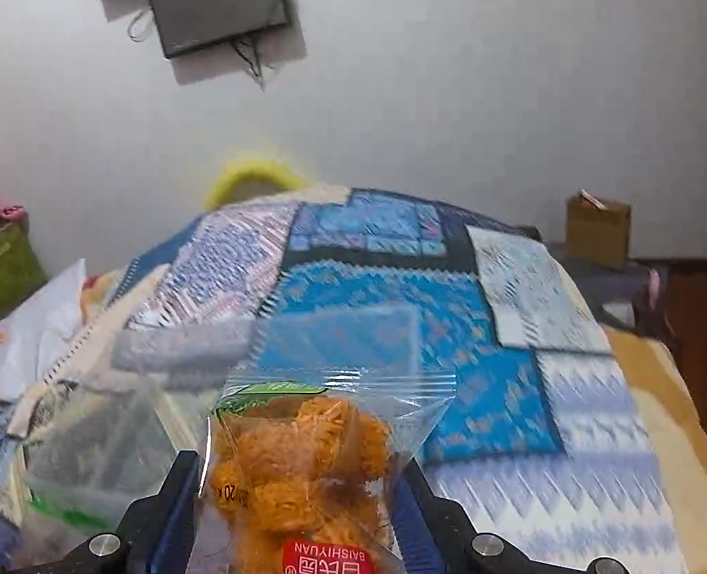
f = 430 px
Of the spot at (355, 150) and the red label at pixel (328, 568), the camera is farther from the spot at (355, 150).
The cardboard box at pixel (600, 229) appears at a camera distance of 1101mm.
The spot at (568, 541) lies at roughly 193mm from the camera.
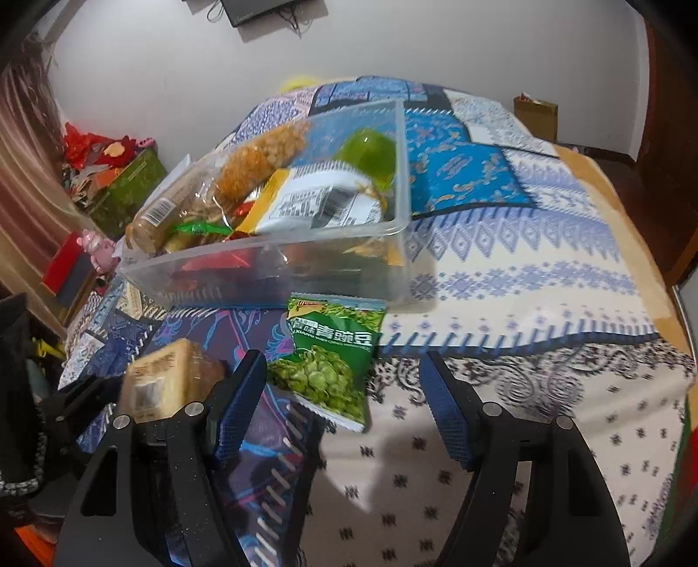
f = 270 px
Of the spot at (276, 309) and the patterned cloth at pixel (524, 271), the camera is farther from the spot at (276, 309).
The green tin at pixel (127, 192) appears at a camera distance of 1073mm.
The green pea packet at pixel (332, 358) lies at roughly 123mm from the camera.
